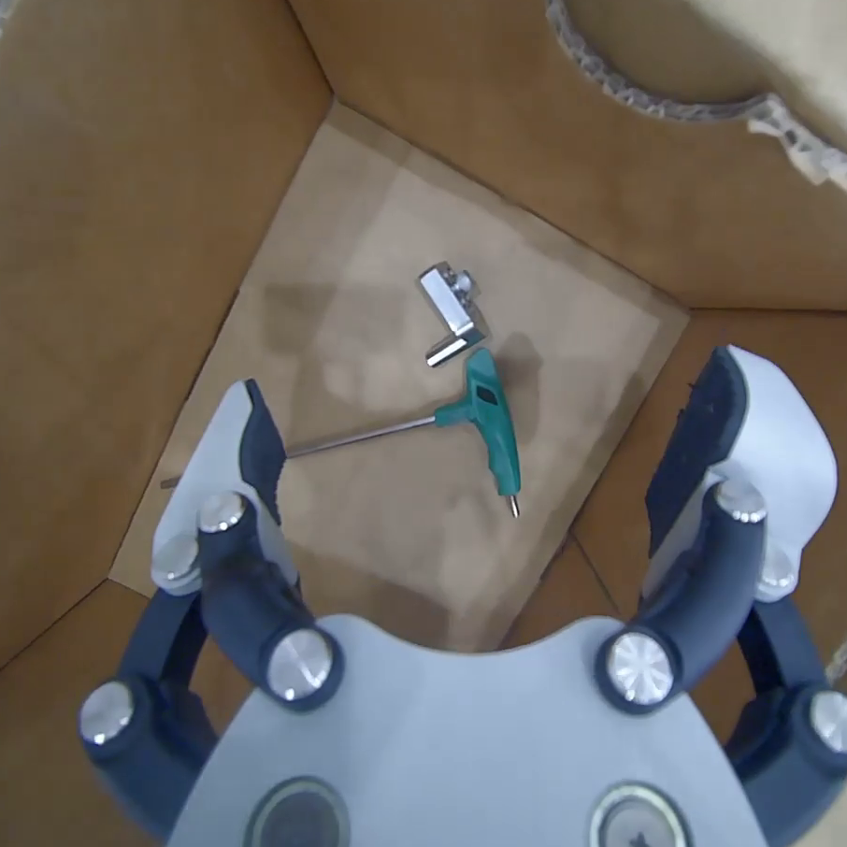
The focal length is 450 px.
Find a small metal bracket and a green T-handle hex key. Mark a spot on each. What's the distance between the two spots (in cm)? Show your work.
Small metal bracket: at (450, 292), depth ~ 21.8 cm
Green T-handle hex key: at (483, 408), depth ~ 22.3 cm
Difference in the image plane ~ 5.9 cm
Depth difference = 22.3 - 21.8 = 0.5 cm
Distance = sqrt(difference in the image plane**2 + depth difference**2) = sqrt(5.9**2 + 0.5**2) = 5.9 cm
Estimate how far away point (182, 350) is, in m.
0.195
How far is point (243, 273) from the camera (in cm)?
21.5
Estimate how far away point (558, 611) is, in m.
0.229
